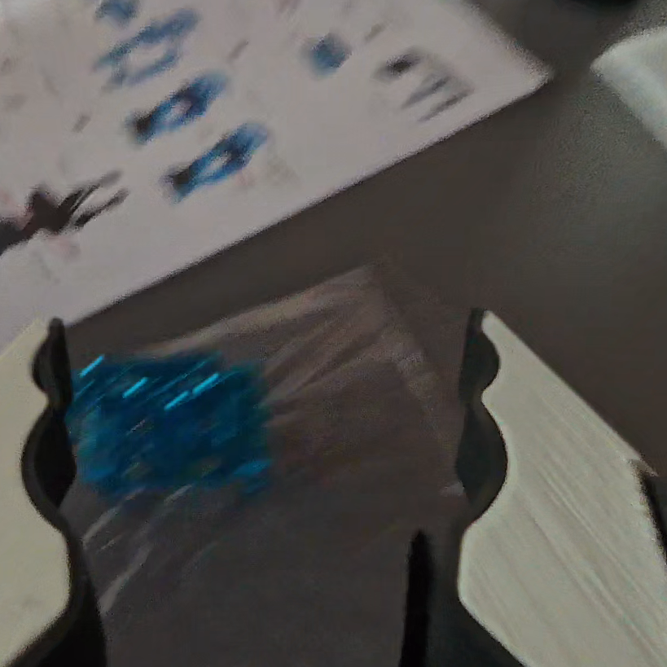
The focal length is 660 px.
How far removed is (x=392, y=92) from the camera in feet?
1.05

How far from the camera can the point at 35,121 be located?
0.31m

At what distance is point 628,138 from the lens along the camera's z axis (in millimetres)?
306

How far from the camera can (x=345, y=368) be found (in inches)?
9.75

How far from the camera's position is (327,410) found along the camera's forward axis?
239mm

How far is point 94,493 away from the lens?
220 mm

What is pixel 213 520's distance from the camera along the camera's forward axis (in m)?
0.22
